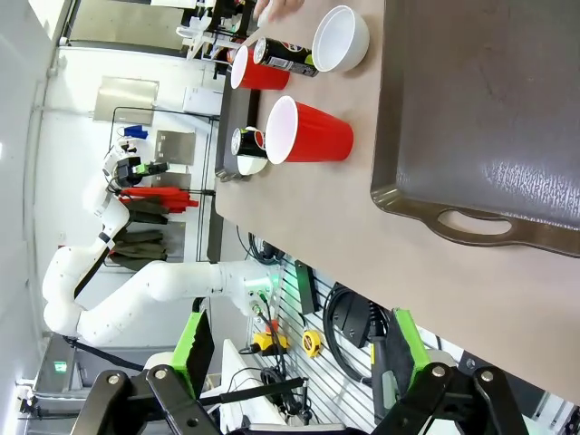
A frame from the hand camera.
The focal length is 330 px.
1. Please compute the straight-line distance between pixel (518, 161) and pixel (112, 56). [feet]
13.7
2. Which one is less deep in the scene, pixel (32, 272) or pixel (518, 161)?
pixel (518, 161)
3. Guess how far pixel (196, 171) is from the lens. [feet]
13.1
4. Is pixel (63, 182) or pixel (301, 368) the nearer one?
pixel (301, 368)
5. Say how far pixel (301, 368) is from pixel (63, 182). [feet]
12.1
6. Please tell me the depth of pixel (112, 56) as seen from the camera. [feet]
10.2
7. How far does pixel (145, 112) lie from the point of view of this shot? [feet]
11.4
